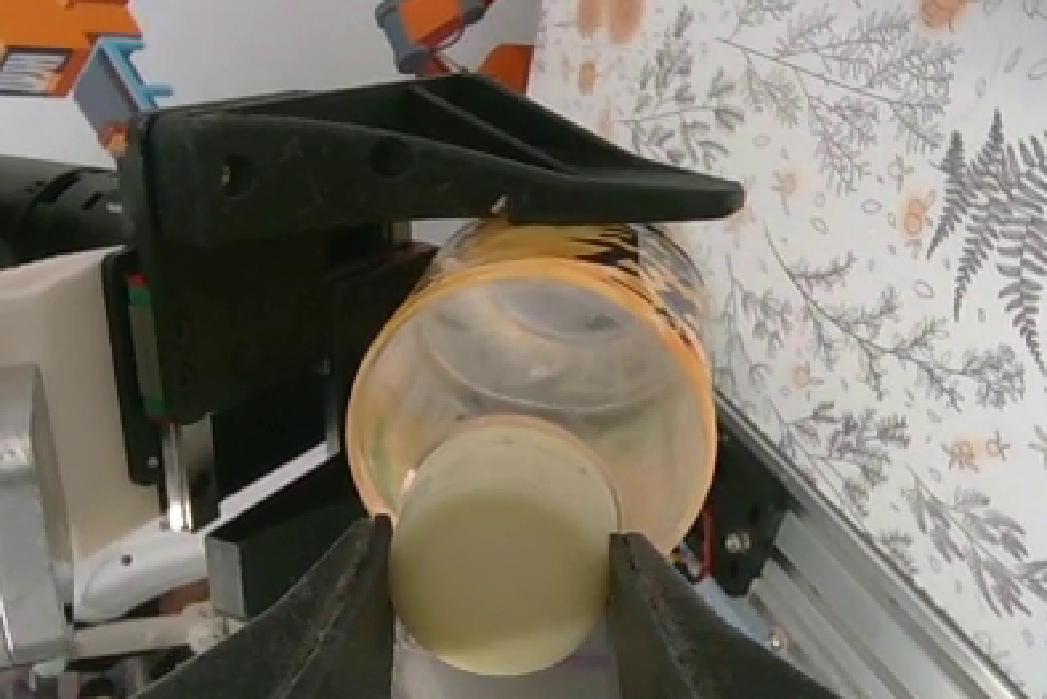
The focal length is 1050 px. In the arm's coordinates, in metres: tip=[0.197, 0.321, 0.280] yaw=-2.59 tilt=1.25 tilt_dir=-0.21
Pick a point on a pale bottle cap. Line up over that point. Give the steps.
Pale bottle cap: at (498, 554)
Where the gripper would land: right of the image
Error right in the image ~ 0.019 m (measured parallel to the ground, though from here the point appears left of the landing spot)
Error up in the image ~ 0.005 m
Image right, in the arm's axes = (cos(yaw), sin(yaw)) = (cos(-2.59), sin(-2.59)) = (-0.852, -0.524)
Image up, in the arm's axes = (-sin(yaw), cos(yaw)) = (0.524, -0.852)
Move = error right * image right + error up * image up = 0.019 * (-0.852, -0.524) + 0.005 * (0.524, -0.852) = (-0.014, -0.014) m
New position = tip + move = (0.197, 0.321) + (-0.014, -0.014) = (0.183, 0.307) m
Distance to move = sqrt((-0.014)**2 + (-0.014)**2) = 0.01980 m
Lined up to begin with (within 0.02 m)? 0.01980 < 0.02, so yes
